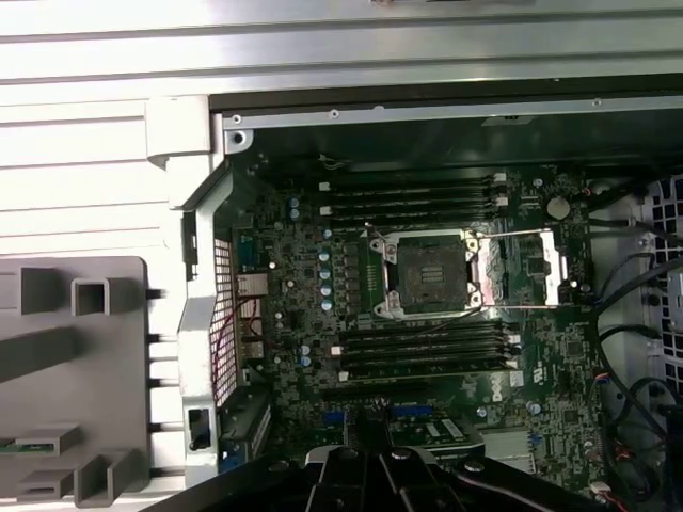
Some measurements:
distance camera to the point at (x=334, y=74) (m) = 0.386
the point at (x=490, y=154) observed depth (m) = 0.330
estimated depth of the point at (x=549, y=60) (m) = 0.391
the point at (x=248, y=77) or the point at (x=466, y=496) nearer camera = point at (x=466, y=496)
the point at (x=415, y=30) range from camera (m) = 0.389
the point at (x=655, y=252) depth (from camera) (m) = 0.376
